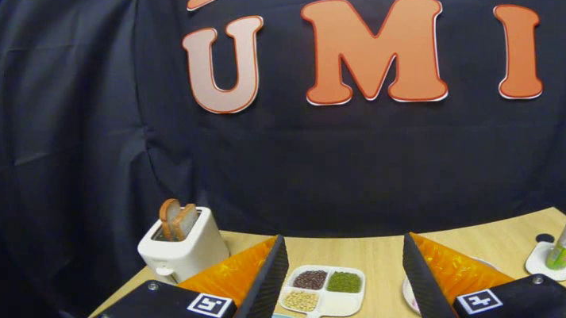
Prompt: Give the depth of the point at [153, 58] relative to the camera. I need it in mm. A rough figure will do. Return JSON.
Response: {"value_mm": 777}

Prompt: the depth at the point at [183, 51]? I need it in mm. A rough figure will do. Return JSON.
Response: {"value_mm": 755}

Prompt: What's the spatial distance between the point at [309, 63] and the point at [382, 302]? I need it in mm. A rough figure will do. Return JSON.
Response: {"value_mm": 650}

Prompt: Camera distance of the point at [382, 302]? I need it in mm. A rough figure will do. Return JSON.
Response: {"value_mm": 409}

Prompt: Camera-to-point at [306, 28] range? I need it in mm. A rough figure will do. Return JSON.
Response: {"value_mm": 585}

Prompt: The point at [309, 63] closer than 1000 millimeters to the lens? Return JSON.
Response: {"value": true}

